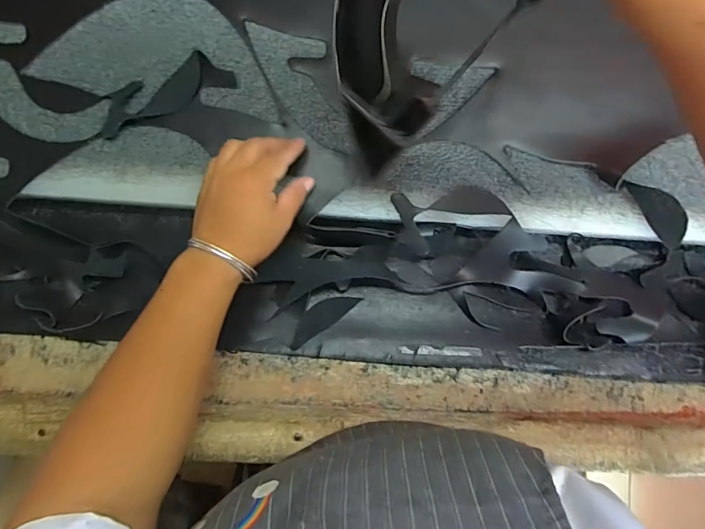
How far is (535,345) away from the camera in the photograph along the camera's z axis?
0.446 m

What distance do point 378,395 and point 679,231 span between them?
13.76 inches

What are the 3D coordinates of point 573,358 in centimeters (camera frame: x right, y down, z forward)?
(22.8, 9.5, 43.6)

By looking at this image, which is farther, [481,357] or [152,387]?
[481,357]

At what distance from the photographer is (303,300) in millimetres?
449

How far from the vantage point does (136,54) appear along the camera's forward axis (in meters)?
0.430

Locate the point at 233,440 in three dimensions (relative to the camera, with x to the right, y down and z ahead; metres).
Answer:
(-0.106, 0.156, 0.402)

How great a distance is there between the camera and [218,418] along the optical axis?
412 millimetres

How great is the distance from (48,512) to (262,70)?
395 mm

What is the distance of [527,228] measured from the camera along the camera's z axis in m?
0.426

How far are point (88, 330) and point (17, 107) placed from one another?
0.769 feet

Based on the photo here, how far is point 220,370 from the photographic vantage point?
1.448 feet

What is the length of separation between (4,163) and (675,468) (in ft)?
2.308

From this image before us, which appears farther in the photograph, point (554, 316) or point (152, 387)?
point (554, 316)

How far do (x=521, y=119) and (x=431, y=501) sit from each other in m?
0.364

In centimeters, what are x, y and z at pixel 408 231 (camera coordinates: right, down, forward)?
(5.8, -3.4, 42.9)

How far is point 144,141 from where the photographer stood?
16.82 inches

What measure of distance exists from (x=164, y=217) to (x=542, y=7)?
439 millimetres

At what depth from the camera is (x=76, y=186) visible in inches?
16.86

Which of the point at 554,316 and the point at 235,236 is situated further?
the point at 554,316

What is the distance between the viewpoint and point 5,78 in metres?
0.429
